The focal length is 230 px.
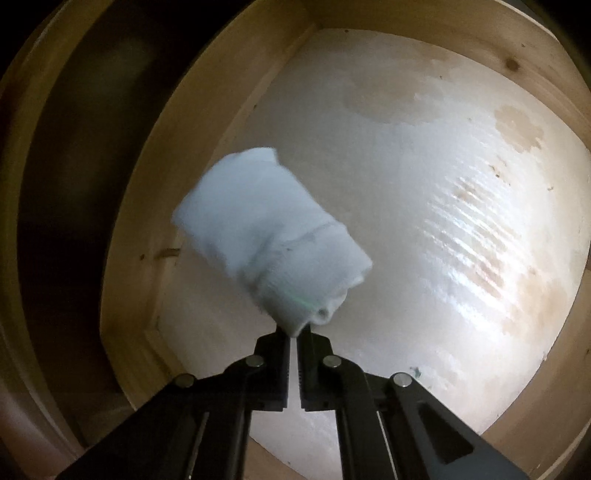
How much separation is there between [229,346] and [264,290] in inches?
3.53

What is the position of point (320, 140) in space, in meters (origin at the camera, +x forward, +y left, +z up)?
(0.129, -0.018, 0.071)

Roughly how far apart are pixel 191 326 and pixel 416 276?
0.561 ft

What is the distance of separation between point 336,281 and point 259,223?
1.52 inches

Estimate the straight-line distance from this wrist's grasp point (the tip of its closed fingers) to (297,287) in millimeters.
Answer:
48

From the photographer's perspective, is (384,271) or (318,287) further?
(384,271)

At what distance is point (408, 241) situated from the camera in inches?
4.07

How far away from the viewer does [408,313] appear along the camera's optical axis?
101 millimetres

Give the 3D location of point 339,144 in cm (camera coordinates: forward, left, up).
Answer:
(12.3, -2.9, 6.6)

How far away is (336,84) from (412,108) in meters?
0.06

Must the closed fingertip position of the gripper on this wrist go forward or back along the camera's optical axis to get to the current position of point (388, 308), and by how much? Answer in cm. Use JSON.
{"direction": "back", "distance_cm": 2.4}

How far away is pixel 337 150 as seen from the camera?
124 mm

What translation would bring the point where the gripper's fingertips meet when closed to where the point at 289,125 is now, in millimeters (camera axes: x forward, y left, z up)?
(10, 1, 124)

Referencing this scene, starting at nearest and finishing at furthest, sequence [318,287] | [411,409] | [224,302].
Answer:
[411,409]
[318,287]
[224,302]

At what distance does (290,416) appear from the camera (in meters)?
0.13

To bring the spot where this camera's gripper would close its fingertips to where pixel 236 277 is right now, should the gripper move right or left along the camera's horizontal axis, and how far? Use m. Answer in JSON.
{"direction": "left", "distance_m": 0.023}

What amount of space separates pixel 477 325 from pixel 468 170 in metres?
0.08

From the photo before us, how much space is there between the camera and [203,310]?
0.17m

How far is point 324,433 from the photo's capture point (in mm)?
115

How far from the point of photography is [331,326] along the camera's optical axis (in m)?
0.12

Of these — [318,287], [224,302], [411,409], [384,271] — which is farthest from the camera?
[224,302]

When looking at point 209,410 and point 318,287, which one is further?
point 318,287

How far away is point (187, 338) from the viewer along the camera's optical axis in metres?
0.18

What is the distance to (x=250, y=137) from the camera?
15.6 cm

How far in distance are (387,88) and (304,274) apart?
13.0 cm

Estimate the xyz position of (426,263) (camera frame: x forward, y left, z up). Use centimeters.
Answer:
(9.8, -6.7, -0.5)
